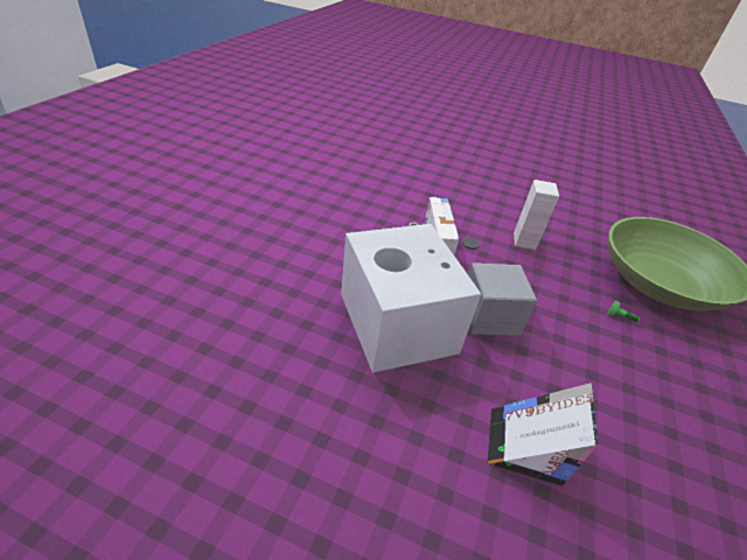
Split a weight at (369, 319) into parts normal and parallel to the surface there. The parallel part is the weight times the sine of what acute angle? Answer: 90 deg
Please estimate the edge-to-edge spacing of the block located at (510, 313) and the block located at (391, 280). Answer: 2 centimeters
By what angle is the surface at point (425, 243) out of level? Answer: 1 deg
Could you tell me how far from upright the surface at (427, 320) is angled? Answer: 0 deg
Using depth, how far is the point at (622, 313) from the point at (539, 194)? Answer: 14 centimeters
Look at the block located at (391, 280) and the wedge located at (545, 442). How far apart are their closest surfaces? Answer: 5 centimeters
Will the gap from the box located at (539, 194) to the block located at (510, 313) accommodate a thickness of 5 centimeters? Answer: Yep
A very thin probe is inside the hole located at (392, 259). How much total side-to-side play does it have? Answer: 3 centimeters
